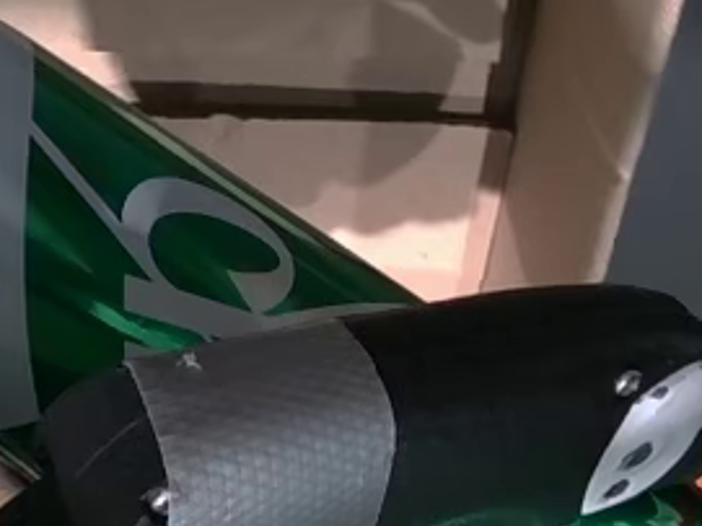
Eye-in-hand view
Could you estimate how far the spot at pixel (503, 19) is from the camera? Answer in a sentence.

The spot at pixel (503, 19) appears at a camera distance of 27.9 centimeters.

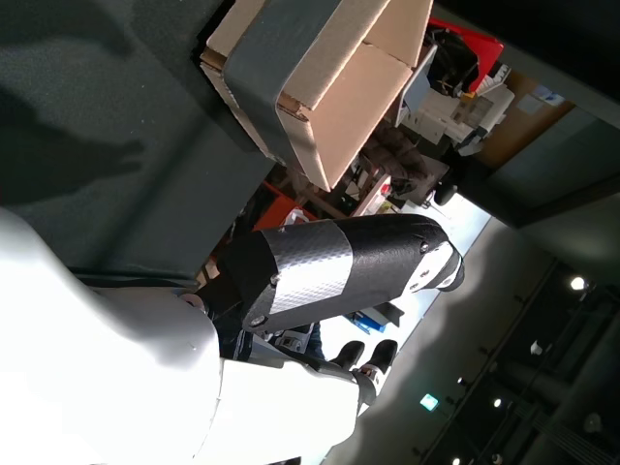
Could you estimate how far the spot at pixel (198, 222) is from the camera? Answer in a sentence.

The spot at pixel (198, 222) appears at a camera distance of 43.2 centimeters.

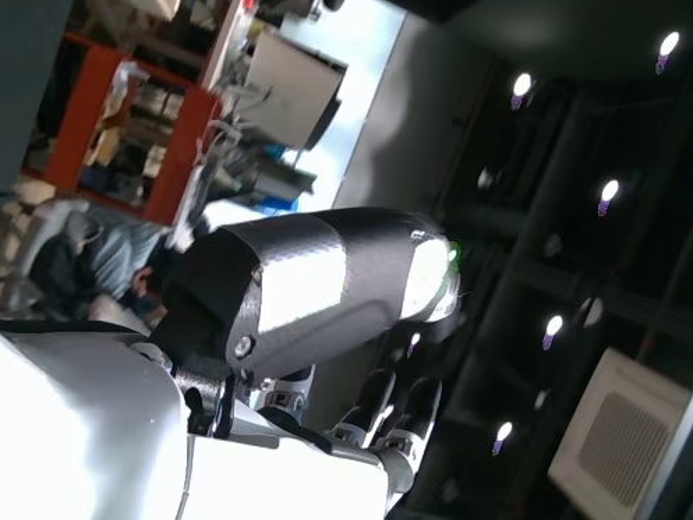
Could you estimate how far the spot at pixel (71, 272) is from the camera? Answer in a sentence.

The spot at pixel (71, 272) appears at a camera distance of 162.8 centimeters.

